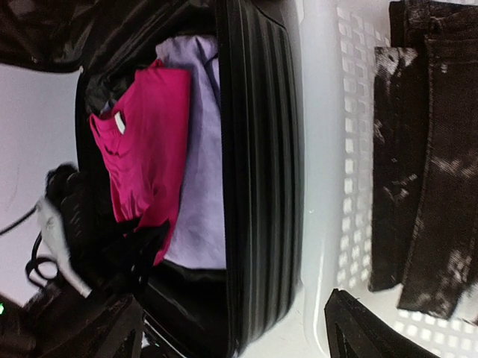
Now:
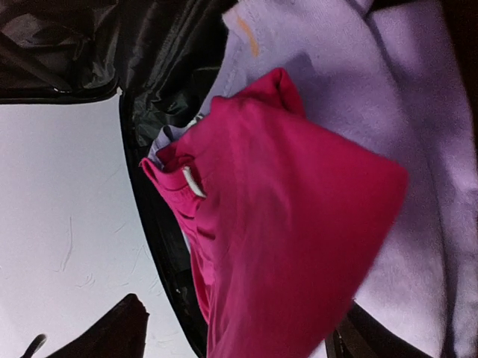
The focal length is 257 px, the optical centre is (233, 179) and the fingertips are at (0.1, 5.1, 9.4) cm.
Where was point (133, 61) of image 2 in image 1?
[98, 52]
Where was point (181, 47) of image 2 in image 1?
[131, 51]
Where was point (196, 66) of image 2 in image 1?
[137, 63]
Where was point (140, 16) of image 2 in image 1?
[111, 27]
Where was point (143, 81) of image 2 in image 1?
[101, 66]
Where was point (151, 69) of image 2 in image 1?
[109, 60]
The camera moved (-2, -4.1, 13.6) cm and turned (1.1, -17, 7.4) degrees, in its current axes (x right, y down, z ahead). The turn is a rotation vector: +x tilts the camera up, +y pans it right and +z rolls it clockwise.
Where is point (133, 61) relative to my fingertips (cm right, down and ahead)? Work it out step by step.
Match in image 1: (98, 52)
Lens distortion: too large to triangulate
Depth ≈ 22.2 cm
Right of the camera ≈ -9.9 cm
Down from the camera ≈ -11.7 cm
Offset = (right, down, depth) - fingertips = (-9.9, -11.7, 22.2) - (0.1, 5.1, 9.4) = (-10.0, -16.8, 12.8) cm
Between the fingers? no
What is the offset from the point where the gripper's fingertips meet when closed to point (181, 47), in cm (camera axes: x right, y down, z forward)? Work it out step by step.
Match in image 1: (131, 51)
Lens distortion: too large to triangulate
Depth ≈ 18.7 cm
Right of the camera ≈ -4.3 cm
Down from the camera ≈ -10.8 cm
Offset = (right, down, depth) - fingertips = (-4.3, -10.8, 18.7) - (0.1, 5.1, 9.4) = (-4.4, -15.9, 9.3) cm
Between the fingers? no
